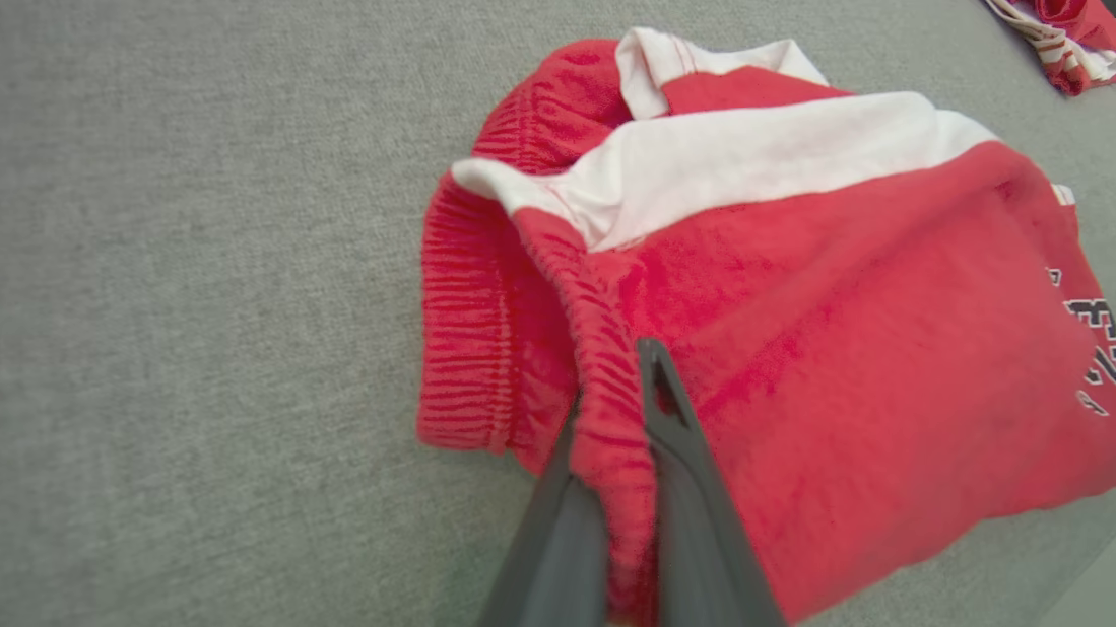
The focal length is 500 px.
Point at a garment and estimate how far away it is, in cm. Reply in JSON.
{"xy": [740, 212], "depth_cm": 12.6}
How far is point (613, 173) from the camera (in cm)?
11.6
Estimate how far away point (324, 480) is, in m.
0.106
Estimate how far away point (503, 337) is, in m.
0.110
